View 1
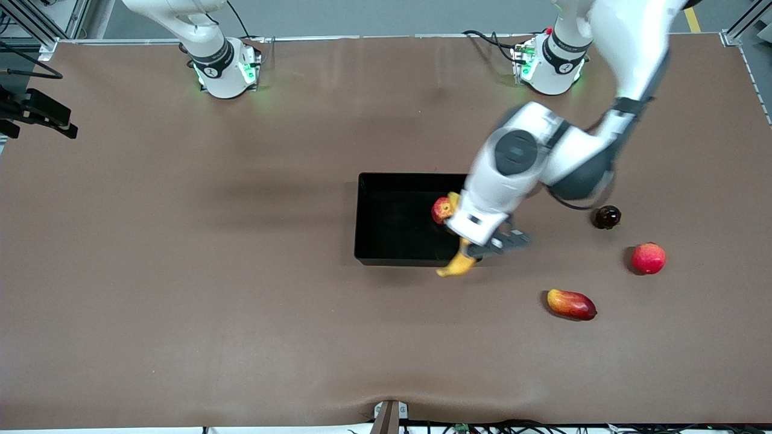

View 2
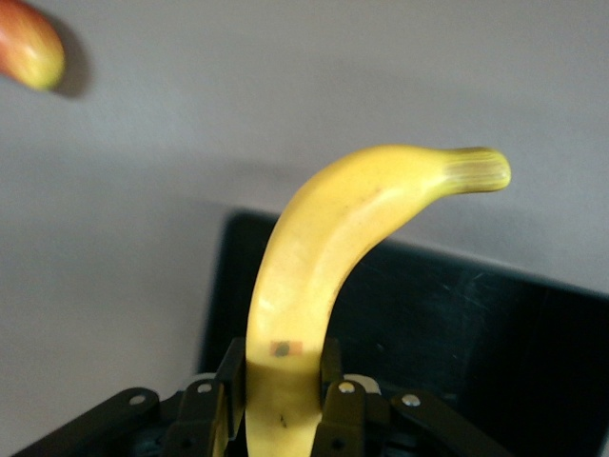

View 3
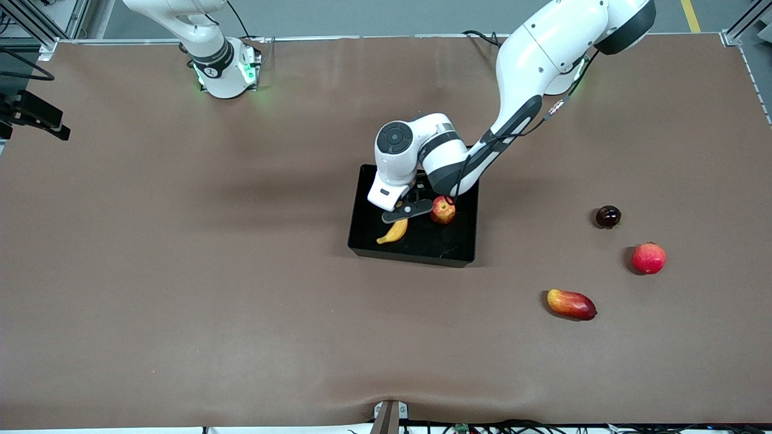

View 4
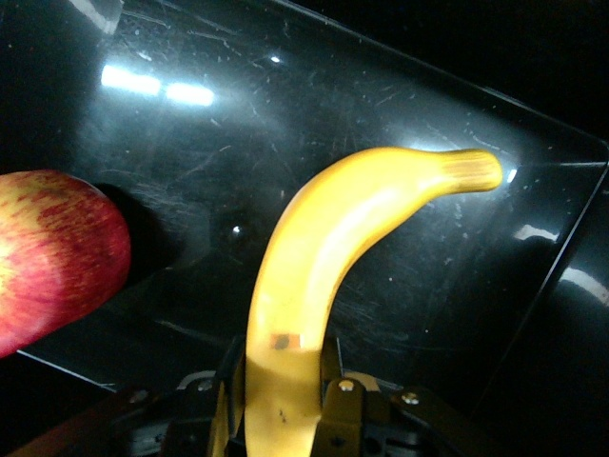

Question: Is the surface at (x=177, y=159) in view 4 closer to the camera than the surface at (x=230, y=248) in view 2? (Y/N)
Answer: Y

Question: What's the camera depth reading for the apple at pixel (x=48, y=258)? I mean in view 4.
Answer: 129 mm

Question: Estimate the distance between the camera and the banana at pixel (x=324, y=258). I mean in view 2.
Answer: 136 mm

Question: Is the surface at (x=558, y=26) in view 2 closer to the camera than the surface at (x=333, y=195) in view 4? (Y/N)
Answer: N

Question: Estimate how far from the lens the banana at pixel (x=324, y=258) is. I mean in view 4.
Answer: 132 mm

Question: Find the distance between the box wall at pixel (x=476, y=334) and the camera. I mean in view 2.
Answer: 368 mm

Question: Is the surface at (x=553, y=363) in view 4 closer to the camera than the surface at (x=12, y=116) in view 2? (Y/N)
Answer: Y

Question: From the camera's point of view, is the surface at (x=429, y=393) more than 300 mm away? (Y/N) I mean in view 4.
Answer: N

